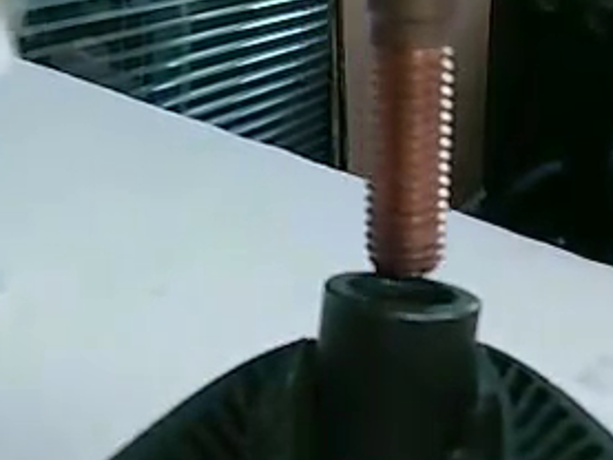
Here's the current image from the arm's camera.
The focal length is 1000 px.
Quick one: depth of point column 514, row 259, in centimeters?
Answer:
From where the picture was taken, point column 514, row 259 is about 42 cm away.
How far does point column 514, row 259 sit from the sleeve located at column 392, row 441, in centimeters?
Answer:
The distance separating the sleeve located at column 392, row 441 and point column 514, row 259 is roughly 31 cm.
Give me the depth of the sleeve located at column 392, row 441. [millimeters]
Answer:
The distance from the camera to the sleeve located at column 392, row 441 is 116 mm.
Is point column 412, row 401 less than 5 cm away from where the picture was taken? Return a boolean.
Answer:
False
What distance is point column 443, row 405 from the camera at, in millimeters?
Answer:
Seen from the camera, point column 443, row 405 lies at a depth of 116 mm.
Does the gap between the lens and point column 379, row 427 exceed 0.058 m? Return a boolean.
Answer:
True
